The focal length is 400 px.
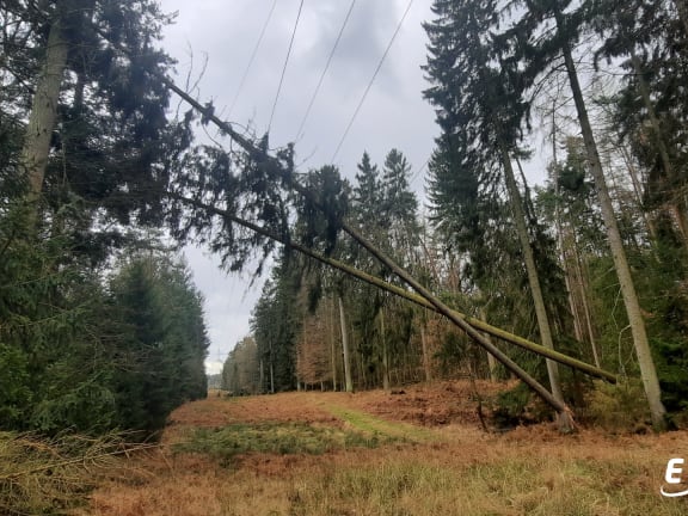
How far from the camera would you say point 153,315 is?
14.1 m

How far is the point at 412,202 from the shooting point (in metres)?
28.8

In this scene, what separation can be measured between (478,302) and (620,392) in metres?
4.50

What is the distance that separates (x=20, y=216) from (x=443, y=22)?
14.2m

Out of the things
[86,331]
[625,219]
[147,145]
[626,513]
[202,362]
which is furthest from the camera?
[202,362]

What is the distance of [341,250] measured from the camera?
9.22m

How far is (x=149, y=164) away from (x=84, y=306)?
3693 mm

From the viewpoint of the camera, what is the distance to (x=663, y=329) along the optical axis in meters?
10.5

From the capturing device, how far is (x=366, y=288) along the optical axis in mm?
9750

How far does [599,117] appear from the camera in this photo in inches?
564

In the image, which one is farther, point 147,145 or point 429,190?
point 429,190

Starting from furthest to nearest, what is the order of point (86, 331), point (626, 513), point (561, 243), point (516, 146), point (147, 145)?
point (561, 243), point (516, 146), point (147, 145), point (86, 331), point (626, 513)

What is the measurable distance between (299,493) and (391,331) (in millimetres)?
5499

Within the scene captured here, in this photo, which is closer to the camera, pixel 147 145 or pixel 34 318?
pixel 34 318

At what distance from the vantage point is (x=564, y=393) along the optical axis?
12779mm

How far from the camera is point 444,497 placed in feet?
15.4

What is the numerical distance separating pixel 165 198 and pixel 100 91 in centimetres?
222

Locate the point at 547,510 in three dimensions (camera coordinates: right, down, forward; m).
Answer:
(2.03, 2.52, 4.09)

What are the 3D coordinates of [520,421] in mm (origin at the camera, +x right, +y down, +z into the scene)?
(5570, 5163, 12951)

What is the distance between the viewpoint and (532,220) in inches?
495

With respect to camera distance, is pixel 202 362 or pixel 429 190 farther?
pixel 202 362

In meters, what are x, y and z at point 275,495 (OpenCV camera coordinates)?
(-0.93, 3.20, 5.45)

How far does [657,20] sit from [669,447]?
390 inches
